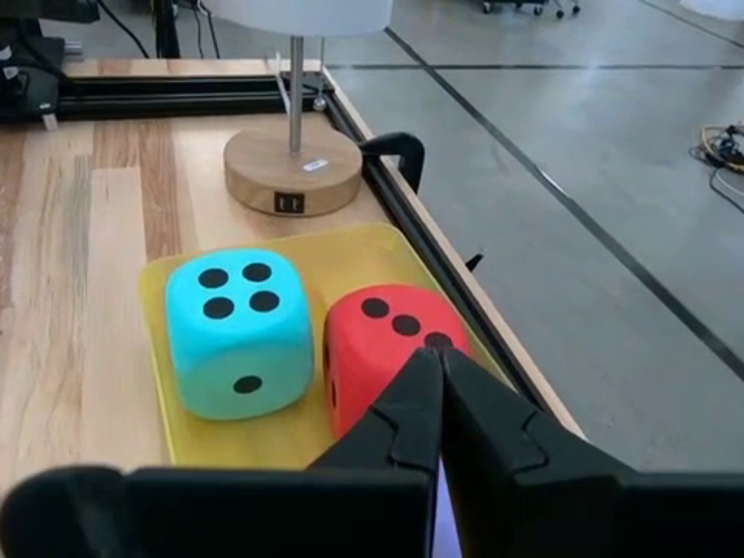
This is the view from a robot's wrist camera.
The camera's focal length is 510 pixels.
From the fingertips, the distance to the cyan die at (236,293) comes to 21 cm.
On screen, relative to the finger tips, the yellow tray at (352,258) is higher.
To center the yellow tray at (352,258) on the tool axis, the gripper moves 5 cm to the left and 9 cm down.
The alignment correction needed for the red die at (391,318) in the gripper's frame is 1 cm to the left and 7 cm down.
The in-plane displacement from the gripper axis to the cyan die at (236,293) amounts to 10 cm to the left and 6 cm down.
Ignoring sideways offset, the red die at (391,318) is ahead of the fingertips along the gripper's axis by 18 cm.
